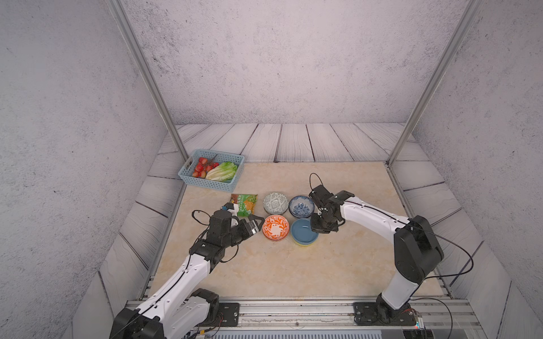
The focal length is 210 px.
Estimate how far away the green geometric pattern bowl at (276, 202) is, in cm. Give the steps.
True size: about 11.5 cm
Opposite edges: (264, 197), (287, 208)
Size in the image = sqrt((287 - 264)^2 + (208 - 197)^2) = 25 px
Depth = focal length * true size / size in the image = 210 * 11.5 / 25 = 96.6 cm
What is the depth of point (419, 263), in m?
0.464
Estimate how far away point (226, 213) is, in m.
0.668
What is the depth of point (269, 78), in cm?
91.7
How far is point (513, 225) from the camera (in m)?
0.618
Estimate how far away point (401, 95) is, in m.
0.969
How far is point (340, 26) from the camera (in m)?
0.775
